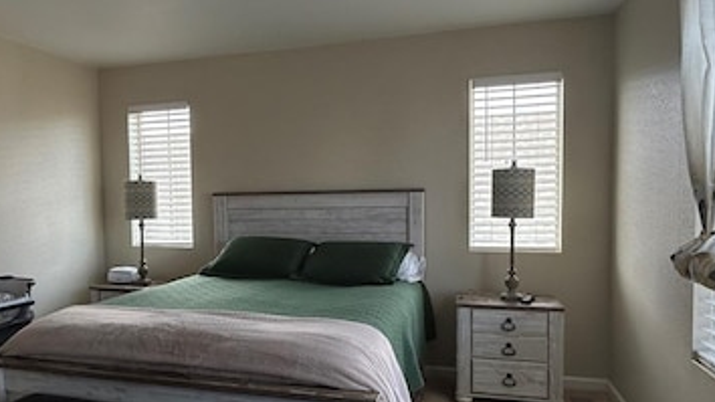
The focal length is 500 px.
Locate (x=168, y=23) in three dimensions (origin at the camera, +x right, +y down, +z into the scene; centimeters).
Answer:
(-120, -111, 310)

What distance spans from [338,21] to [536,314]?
2.14 metres

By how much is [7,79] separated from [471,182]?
10.6ft

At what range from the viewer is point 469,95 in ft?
11.3

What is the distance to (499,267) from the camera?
339 centimetres

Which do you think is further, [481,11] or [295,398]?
[481,11]

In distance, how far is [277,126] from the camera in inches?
147

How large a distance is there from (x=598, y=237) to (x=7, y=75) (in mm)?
4050

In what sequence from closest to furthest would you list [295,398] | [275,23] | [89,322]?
[295,398] < [89,322] < [275,23]

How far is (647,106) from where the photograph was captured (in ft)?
8.63

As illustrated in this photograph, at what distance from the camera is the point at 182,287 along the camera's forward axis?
272cm

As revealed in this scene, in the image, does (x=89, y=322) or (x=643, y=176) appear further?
(x=643, y=176)

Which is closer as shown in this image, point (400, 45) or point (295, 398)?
point (295, 398)

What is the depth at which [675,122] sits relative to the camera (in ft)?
7.50

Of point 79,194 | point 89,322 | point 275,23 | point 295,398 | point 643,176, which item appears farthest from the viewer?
point 79,194

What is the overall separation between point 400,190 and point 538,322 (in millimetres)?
1197

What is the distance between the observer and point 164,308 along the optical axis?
220 cm

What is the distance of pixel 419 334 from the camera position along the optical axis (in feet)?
9.32

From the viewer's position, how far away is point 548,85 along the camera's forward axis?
3383 mm

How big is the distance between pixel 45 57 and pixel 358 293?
294 centimetres

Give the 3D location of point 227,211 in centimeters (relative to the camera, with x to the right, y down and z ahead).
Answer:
(-102, 9, 374)

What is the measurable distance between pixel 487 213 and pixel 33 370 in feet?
9.02

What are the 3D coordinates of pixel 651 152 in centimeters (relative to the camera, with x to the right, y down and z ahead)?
(140, -22, 257)
